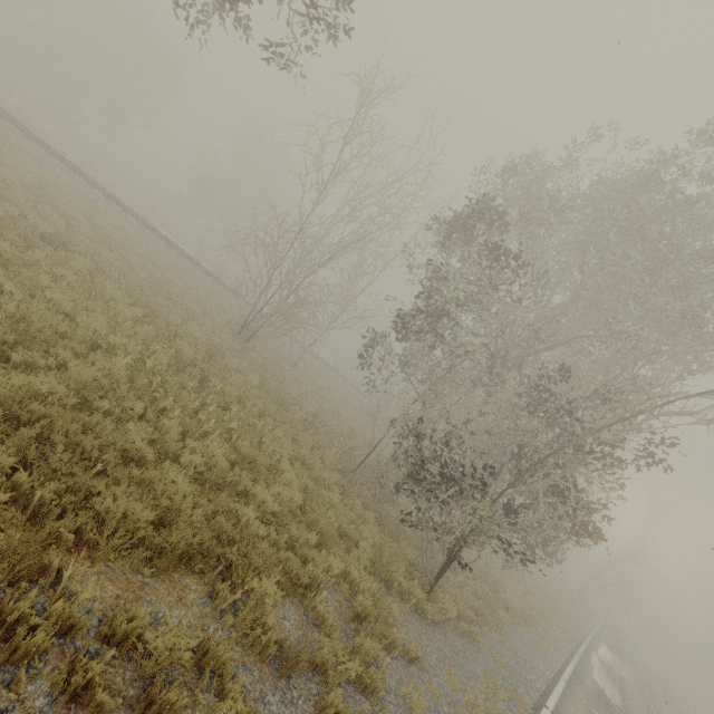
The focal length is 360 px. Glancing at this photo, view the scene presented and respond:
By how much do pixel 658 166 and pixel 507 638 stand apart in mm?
15503

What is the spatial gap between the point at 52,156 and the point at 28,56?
28062 millimetres

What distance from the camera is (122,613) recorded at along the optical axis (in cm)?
338

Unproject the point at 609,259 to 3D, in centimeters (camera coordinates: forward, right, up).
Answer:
(1231, 871, 337)

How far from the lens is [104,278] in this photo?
9.98 meters

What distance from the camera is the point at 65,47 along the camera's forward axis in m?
33.2

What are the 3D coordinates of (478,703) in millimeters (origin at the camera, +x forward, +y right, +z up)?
(7031, 2384, -6823)

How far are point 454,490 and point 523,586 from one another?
620 inches

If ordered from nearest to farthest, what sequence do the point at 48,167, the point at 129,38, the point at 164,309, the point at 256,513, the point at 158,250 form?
the point at 256,513, the point at 164,309, the point at 48,167, the point at 158,250, the point at 129,38

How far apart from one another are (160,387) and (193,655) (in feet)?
17.1

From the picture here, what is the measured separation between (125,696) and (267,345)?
2113 cm

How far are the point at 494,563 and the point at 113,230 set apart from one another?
1013 inches

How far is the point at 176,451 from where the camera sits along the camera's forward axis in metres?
6.47

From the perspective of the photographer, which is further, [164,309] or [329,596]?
[164,309]

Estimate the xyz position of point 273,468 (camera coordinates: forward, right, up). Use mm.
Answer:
(9344, -2175, -2905)

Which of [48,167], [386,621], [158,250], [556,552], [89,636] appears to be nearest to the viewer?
[89,636]

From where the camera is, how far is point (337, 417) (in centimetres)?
1998

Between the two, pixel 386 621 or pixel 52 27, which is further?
pixel 52 27

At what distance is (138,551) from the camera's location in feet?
14.4

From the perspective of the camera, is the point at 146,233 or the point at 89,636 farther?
the point at 146,233

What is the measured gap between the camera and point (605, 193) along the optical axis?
13.0m

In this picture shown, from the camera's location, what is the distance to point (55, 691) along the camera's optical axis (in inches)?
111

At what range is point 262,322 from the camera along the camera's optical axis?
58.3 feet
